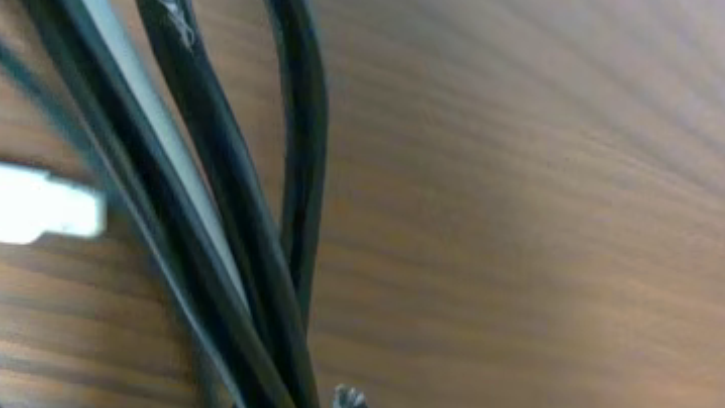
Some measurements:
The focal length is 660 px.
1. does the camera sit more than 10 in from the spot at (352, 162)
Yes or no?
No
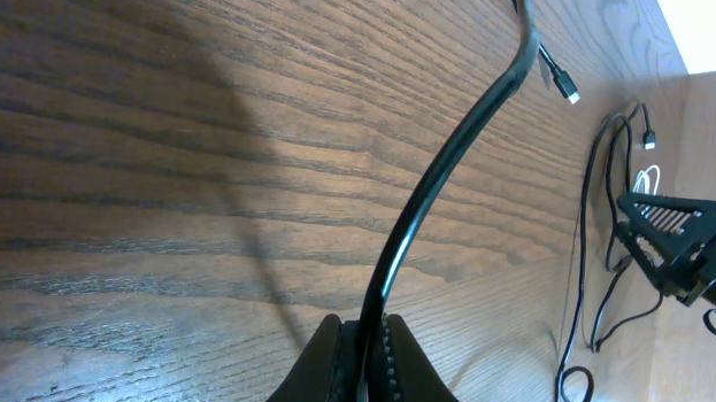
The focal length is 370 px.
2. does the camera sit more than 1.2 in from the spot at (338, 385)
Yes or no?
Yes
